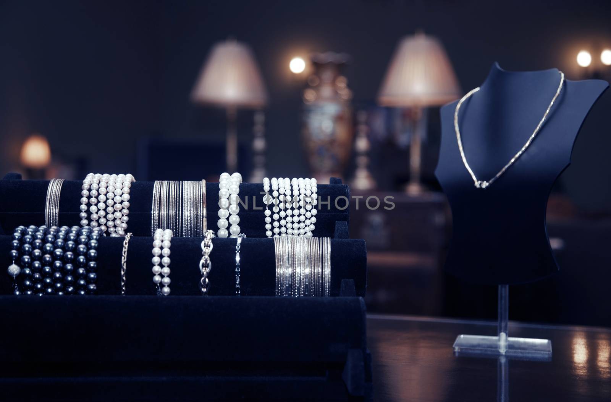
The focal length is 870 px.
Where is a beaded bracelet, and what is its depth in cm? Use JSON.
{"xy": [55, 260], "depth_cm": 82.3}
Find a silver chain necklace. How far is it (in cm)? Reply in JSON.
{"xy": [516, 155], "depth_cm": 100.3}
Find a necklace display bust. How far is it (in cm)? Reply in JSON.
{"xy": [523, 187], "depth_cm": 99.2}
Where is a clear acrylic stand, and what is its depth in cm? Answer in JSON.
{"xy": [503, 339], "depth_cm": 96.9}
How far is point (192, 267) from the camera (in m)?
0.816
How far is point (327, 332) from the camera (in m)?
0.774
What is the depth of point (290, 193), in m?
0.881
